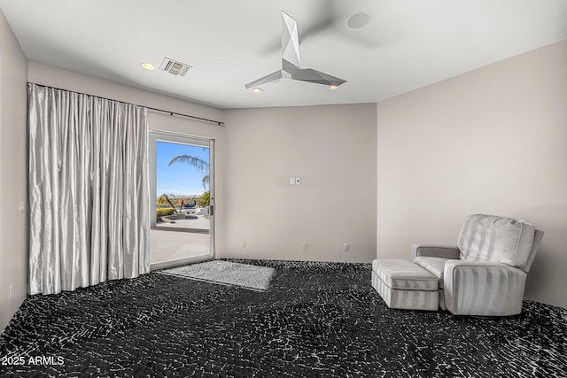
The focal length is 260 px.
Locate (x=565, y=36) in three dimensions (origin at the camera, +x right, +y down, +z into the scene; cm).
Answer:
(280, -151, 261)

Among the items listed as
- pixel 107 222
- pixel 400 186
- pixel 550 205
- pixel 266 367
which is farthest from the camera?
pixel 400 186

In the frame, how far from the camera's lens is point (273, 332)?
2193mm

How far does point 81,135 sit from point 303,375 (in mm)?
3540

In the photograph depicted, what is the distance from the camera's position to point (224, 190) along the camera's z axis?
476 cm

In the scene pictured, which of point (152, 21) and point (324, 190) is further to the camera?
point (324, 190)

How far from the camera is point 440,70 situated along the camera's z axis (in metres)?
3.28

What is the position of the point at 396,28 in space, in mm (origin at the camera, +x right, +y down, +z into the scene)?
(1027, -1458, 2393)

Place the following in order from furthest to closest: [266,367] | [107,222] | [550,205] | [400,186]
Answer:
1. [400,186]
2. [107,222]
3. [550,205]
4. [266,367]

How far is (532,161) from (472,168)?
1.85 feet

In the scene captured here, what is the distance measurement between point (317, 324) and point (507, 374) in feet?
4.26

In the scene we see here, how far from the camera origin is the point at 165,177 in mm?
4195

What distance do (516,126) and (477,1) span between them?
163cm

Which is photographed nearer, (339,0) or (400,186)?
(339,0)

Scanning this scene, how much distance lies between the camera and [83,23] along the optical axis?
7.58 feet

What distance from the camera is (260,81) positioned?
254cm

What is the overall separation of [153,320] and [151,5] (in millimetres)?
2694

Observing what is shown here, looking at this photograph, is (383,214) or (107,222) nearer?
(107,222)

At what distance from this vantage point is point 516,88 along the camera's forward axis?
2973 mm

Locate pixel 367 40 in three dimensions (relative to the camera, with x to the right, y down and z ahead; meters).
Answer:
(0.82, -1.45, 2.57)

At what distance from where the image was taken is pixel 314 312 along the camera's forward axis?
256 centimetres

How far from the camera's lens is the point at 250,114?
470cm

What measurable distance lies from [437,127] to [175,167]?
4.02 m
